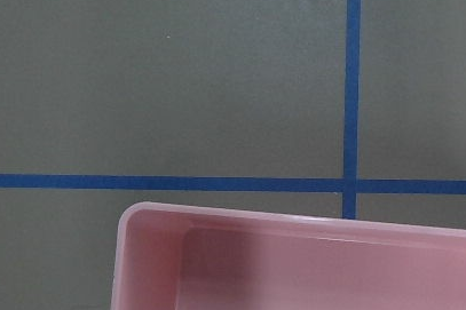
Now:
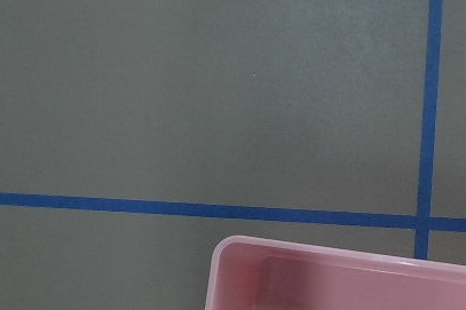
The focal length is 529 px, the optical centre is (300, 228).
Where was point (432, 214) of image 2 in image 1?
[358, 176]
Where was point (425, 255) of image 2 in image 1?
[353, 218]
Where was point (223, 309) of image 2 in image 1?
[138, 282]
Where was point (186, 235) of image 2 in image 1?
[103, 209]
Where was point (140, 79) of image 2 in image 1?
[45, 45]
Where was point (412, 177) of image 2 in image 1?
[337, 139]
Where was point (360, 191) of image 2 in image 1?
[284, 156]
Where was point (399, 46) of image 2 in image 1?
[318, 3]
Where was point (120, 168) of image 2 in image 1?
[29, 141]
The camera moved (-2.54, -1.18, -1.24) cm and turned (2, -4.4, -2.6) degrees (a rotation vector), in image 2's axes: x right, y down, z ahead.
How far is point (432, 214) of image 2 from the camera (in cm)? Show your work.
Same point in image 1: (358, 176)
Lens distortion: small
Without the rotation = (358, 176) rotated by (-2, 4.4, 2.6) degrees = (401, 198)
Parallax in x = 401 − 432 = -31 px
Pixels from centre = 401 − 300 = 101 px
Depth = (focal length × move right − pixels from centre × move ahead) ÷ parallax = (529 × (-2.54) − 101 × (-1.24)) ÷ (-31) = (-1343.66 − (-125.24)) ÷ (-31) = -1218.42 ÷ (-31) = 39.3 cm
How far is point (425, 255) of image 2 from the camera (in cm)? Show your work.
Same point in image 1: (353, 218)
Lens distortion: small
Without the rotation = (353, 218) rotated by (-2, 4.4, 2.6) degrees = (394, 240)
Parallax in x = 394 − 425 = -31 px
Pixels from centre = 394 − 300 = 94 px
Depth = (focal length × move right − pixels from centre × move ahead) ÷ parallax = (529 × (-2.54) − 94 × (-1.24)) ÷ (-31) = (-1343.66 − (-116.56)) ÷ (-31) = -1227.1 ÷ (-31) = 39.6 cm
